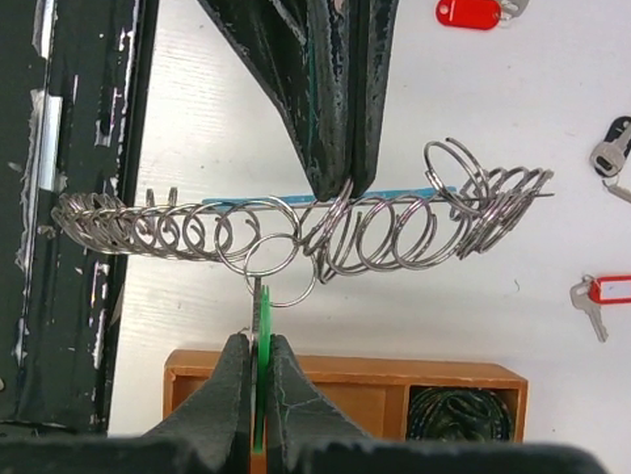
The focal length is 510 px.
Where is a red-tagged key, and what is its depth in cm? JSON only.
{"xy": [458, 9], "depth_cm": 37.8}
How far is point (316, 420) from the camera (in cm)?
8.5
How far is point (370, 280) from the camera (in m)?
0.401
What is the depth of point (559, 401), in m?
0.416
